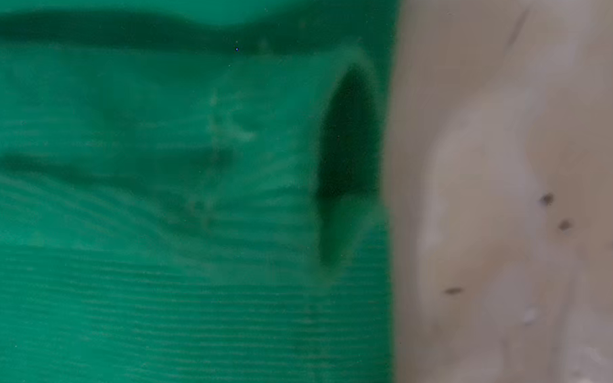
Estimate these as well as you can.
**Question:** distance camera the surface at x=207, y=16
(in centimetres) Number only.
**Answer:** 7.6

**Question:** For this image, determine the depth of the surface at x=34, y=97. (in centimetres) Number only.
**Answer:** 7.8

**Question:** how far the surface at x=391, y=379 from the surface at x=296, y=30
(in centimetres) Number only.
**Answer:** 6.2

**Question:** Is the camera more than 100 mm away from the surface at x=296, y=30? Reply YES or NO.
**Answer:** NO

